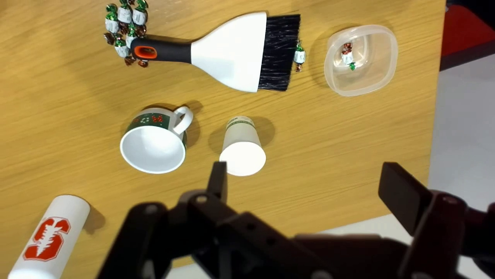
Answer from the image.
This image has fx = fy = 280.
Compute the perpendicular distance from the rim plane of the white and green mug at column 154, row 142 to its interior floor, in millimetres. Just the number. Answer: 78
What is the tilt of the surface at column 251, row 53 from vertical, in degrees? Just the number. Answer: 83
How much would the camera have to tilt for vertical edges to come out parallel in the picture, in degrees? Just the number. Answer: 51
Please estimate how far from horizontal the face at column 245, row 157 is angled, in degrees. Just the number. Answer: 3
